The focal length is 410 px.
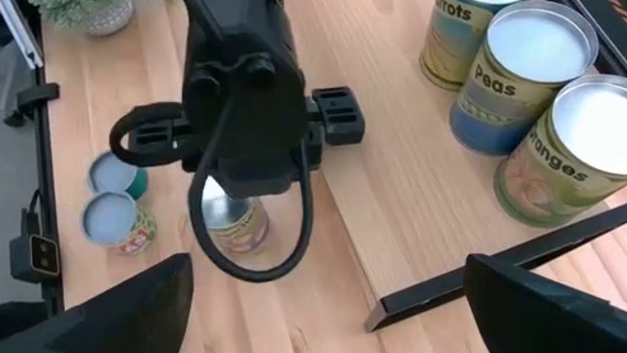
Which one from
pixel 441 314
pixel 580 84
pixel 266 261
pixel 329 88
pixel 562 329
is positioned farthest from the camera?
pixel 266 261

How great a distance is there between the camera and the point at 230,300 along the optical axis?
451 millimetres

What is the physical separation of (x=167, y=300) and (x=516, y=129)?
297mm

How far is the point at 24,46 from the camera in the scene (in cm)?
59.3

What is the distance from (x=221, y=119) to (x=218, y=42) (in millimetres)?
37

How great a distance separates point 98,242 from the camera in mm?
427

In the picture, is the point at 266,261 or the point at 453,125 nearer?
the point at 453,125

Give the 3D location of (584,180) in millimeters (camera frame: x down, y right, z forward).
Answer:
(3, 159, 250)

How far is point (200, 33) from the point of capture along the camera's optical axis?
19.0 centimetres

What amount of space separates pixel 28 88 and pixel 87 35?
0.12 metres

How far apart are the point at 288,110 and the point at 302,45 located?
8.87 inches

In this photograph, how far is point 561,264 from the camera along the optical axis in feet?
1.48

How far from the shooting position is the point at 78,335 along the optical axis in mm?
60

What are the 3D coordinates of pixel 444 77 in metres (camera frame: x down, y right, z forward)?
(-0.086, 0.114, 0.371)

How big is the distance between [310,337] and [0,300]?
1.33 meters

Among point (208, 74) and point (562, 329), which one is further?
point (208, 74)

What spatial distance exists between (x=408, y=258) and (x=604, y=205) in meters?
0.14

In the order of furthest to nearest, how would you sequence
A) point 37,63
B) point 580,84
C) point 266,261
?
1. point 37,63
2. point 266,261
3. point 580,84

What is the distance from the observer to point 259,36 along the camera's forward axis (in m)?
0.18

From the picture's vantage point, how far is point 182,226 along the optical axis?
0.49 meters

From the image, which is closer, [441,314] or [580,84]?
[580,84]

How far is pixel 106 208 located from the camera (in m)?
0.45

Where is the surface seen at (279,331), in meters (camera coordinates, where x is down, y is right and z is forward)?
(0.167, -0.036, 0.435)
